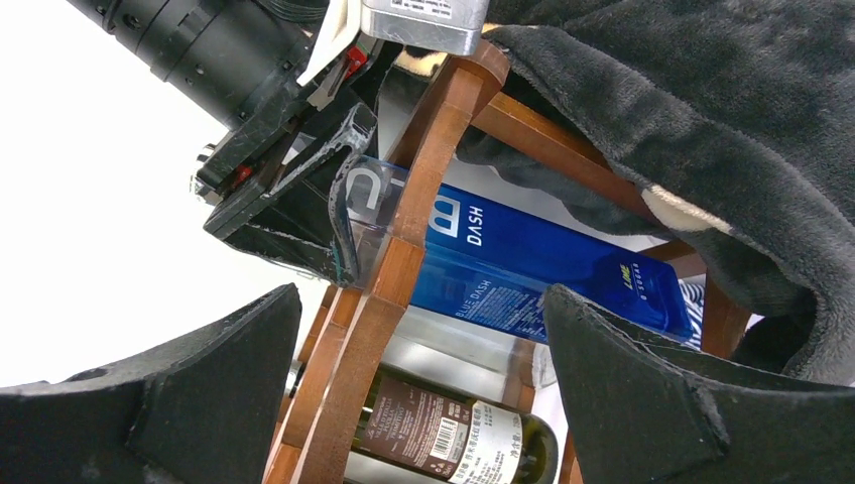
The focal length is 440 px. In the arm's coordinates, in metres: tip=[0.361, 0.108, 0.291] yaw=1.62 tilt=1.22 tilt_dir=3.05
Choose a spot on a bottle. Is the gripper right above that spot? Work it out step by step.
Bottle: at (438, 433)
Where the gripper would land: (402, 302)
Offset right in the image ≈ 0.088 m
Offset up in the image ≈ -0.065 m
Image right, in the arm's axes = (cos(yaw), sin(yaw)) = (cos(1.62), sin(1.62)) = (-0.049, 0.999)
Image up, in the arm's axes = (-sin(yaw), cos(yaw)) = (-0.999, -0.049)
Move = offset right * image right + offset up * image up = 0.088 * (-0.049, 0.999) + (-0.065) * (-0.999, -0.049) = (0.061, 0.091) m
Target = tip + move = (0.361, 0.108) + (0.061, 0.091) = (0.422, 0.199) m
Distance to move = sqrt(0.061^2 + 0.091^2) = 0.110 m
Lined up (within 0.02 m)? 0.110 >= 0.02, so no
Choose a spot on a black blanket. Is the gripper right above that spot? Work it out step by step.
Black blanket: at (702, 86)
Where the gripper would land: (402, 302)
Offset right in the image ≈ 0.131 m
Offset up in the image ≈ 0.104 m
Image right, in the arm's axes = (cos(yaw), sin(yaw)) = (cos(1.62), sin(1.62)) = (-0.049, 0.999)
Image up, in the arm's axes = (-sin(yaw), cos(yaw)) = (-0.999, -0.049)
Move = offset right * image right + offset up * image up = 0.131 * (-0.049, 0.999) + 0.104 * (-0.999, -0.049) = (-0.110, 0.126) m
Target = tip + move = (0.361, 0.108) + (-0.110, 0.126) = (0.251, 0.234) m
Distance to move = sqrt((-0.110)^2 + 0.126^2) = 0.167 m
Lined up (within 0.02 m)? 0.167 >= 0.02, so no
